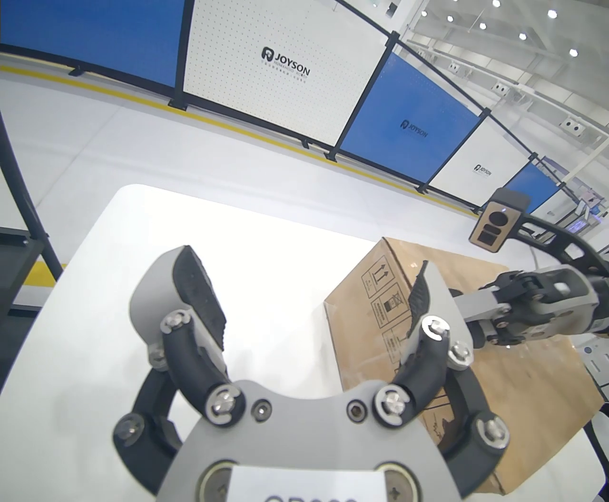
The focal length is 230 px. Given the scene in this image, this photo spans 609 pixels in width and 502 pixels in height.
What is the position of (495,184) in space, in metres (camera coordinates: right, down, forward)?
(2.827, -1.025, 3.365)

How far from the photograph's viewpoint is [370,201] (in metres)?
2.234

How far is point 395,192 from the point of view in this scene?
8.768ft

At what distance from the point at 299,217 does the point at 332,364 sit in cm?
133.0

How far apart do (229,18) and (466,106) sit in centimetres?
247.3

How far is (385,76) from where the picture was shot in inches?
79.39

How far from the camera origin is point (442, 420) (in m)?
0.172

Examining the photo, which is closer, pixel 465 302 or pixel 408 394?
pixel 408 394

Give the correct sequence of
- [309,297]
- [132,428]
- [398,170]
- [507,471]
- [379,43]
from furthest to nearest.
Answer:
[398,170], [379,43], [309,297], [507,471], [132,428]

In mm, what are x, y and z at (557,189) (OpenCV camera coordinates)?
(4343, -1075, 3644)

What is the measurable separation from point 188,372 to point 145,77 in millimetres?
2417

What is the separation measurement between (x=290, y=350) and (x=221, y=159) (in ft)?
5.471

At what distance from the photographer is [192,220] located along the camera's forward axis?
14.66 inches

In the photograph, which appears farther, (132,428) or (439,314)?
(439,314)

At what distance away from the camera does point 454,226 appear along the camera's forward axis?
278.7cm

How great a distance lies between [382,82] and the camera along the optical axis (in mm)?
2051

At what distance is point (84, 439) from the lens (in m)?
0.173

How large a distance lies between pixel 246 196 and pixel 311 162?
101.4cm

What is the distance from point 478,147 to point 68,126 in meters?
3.949

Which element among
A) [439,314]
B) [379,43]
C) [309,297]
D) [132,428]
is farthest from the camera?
[379,43]

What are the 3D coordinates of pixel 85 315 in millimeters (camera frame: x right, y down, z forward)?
(-242, 70, 230)

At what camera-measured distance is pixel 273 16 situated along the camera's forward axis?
4.997ft
